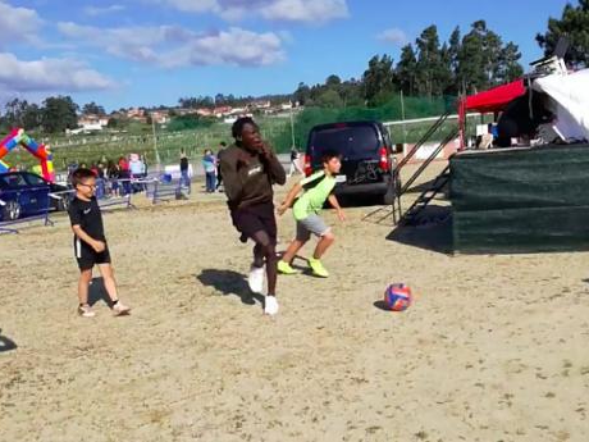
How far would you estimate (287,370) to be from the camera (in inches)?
211

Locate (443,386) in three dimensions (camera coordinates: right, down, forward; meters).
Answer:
(1.01, 1.12, 4.79)

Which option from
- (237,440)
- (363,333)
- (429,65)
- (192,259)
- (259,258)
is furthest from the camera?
(429,65)

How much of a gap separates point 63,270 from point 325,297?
4.86m

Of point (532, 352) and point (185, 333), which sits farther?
point (185, 333)

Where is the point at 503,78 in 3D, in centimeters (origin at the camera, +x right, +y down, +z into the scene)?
(2097, -1425, 7038)

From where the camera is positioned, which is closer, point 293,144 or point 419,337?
point 419,337

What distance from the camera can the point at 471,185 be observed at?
8.78 m

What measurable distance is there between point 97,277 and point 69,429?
17.1 feet

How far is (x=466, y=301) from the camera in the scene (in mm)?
6796

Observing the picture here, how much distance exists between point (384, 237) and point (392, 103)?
28472 mm

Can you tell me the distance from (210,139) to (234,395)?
1418 inches

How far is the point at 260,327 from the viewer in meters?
6.57

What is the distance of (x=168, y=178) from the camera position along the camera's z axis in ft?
85.2

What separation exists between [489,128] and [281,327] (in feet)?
71.2

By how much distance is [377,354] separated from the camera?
5.56m

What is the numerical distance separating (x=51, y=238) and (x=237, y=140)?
899cm

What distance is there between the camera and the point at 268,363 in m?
5.58

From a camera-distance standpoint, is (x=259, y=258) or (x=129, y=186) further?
(x=129, y=186)

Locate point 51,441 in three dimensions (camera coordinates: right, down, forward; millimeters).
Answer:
(-1509, 1373, 4543)

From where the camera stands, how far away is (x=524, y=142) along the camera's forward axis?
10010 mm

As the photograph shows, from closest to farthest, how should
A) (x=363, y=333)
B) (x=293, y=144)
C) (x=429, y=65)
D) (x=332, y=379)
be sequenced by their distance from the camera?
(x=332, y=379)
(x=363, y=333)
(x=293, y=144)
(x=429, y=65)

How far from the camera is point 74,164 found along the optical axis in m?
39.6
